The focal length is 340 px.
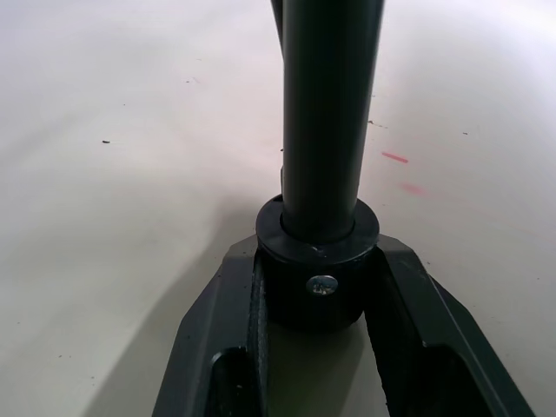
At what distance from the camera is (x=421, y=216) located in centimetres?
11.8

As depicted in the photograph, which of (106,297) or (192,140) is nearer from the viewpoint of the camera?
(106,297)

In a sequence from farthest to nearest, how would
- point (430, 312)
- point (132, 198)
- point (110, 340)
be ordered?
point (132, 198), point (110, 340), point (430, 312)

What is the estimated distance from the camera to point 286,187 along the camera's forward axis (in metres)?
0.072

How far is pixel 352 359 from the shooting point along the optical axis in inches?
3.32

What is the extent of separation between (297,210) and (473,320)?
0.039 m

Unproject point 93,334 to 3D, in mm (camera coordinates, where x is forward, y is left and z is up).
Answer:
(85, 47, -32)

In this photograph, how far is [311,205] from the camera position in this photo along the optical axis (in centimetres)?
6.8

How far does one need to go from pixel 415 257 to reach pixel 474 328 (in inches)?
0.68

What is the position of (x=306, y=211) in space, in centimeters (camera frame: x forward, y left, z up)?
(7.0, -0.6, -0.1)

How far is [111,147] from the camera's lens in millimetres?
132

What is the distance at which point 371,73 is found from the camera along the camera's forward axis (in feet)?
0.193

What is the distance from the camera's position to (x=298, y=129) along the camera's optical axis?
0.062 m

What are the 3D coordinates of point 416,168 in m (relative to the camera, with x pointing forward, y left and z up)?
(0.136, -0.055, 0.016)

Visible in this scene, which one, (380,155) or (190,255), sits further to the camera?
(380,155)

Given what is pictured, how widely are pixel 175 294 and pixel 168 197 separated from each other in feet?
0.121

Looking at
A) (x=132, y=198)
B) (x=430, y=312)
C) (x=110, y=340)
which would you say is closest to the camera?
(x=430, y=312)

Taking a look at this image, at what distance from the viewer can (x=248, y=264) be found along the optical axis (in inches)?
2.81

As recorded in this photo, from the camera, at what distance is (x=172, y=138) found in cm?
13.8

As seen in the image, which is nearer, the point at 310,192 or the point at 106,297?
the point at 310,192
